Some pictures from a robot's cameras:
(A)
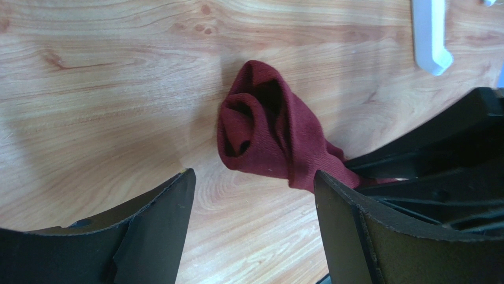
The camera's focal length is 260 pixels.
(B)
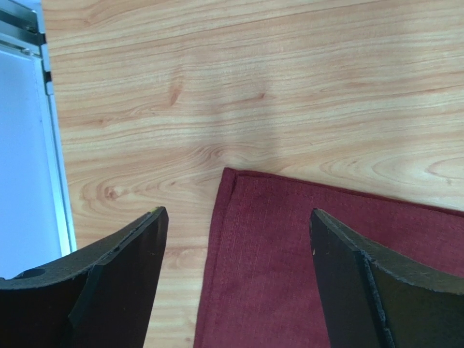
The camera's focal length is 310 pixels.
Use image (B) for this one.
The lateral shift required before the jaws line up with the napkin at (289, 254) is 1.3 inches right.
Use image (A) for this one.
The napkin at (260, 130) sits 1.1 inches from the gripper's fingertips.
